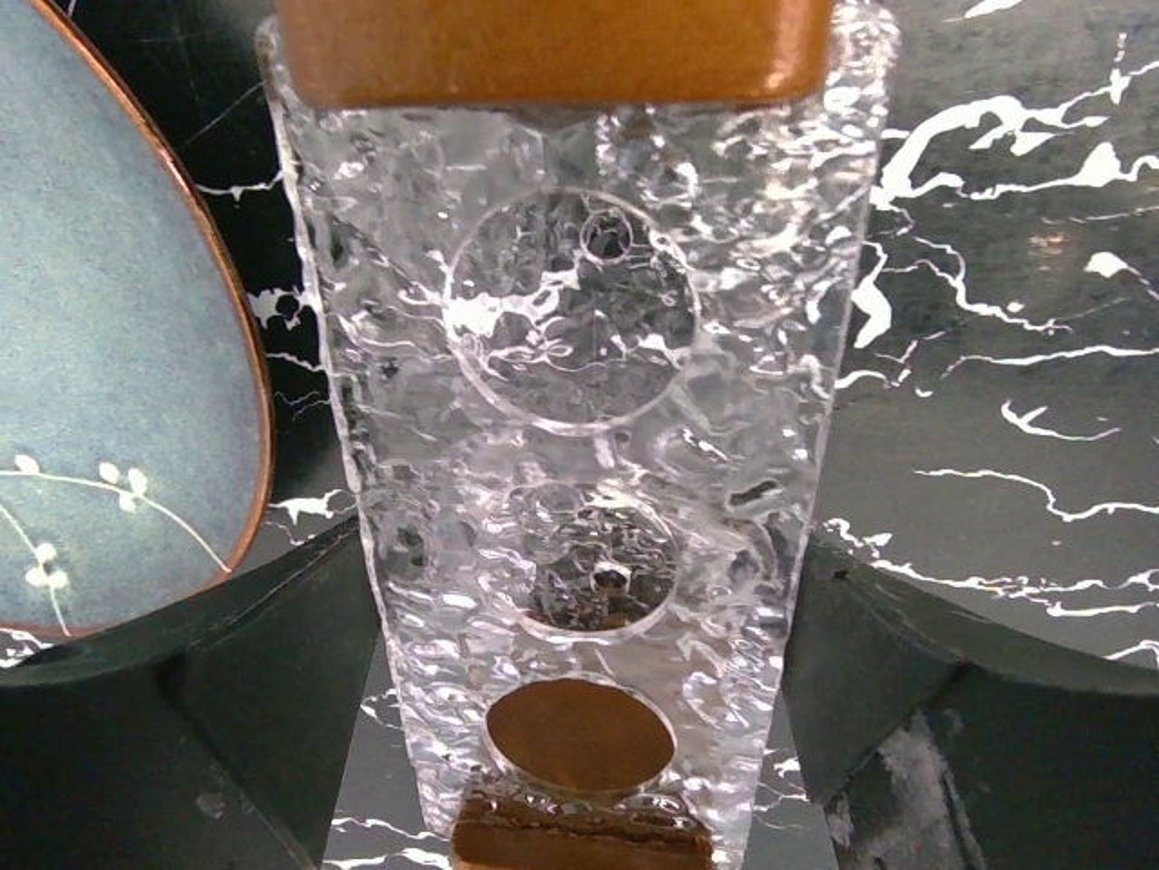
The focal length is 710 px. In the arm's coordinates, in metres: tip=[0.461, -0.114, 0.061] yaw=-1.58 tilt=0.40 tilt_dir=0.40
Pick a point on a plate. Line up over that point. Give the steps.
Plate: pixel (134, 394)
Where the gripper would land: (573, 533)
Offset right in the image ≈ -0.129 m
Offset up in the image ≈ 0.006 m
Image right, in the arm's axes = (cos(yaw), sin(yaw)) = (cos(-1.58), sin(-1.58)) = (-0.009, -1.000)
Image up, in the arm's axes = (-sin(yaw), cos(yaw)) = (1.000, -0.009)
Move = offset right · image right + offset up · image up = -0.129 · (-0.009, -1.000) + 0.006 · (1.000, -0.009) = (0.007, 0.129) m
Target = tip + move = (0.461, -0.114) + (0.007, 0.129) = (0.468, 0.015) m
Length of the move = √(0.007² + 0.129²) = 0.129 m
Lined up already (within 0.02 m)? 0.129 ≥ 0.02, so no
